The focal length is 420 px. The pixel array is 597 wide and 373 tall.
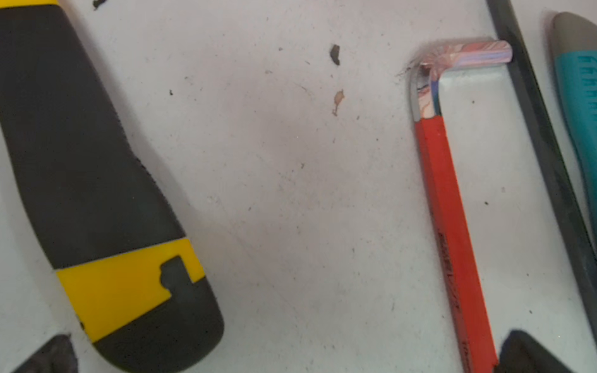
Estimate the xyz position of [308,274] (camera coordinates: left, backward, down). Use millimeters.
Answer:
(-3, -165, 29)

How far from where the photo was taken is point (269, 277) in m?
0.162

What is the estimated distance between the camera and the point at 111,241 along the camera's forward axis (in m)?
0.133

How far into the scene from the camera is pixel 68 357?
0.100m

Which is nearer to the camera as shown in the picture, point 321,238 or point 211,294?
point 211,294

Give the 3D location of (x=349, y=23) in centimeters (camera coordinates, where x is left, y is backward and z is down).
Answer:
(-2.2, -18.0, -6.8)

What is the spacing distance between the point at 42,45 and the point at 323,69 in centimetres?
10.6

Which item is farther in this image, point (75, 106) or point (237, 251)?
point (237, 251)

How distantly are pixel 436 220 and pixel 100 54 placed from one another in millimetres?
145

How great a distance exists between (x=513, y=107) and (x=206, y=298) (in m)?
0.154

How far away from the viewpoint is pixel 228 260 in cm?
15.9

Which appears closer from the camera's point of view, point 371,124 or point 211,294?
point 211,294

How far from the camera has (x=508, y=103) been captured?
0.194 m

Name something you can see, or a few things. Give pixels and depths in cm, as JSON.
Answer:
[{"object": "yellow knife", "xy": [78, 168], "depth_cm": 13.3}]

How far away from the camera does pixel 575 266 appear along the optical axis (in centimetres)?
19.1

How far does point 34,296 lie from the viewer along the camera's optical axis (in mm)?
143

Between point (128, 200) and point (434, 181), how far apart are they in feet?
0.376

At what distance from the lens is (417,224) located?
17.8 centimetres
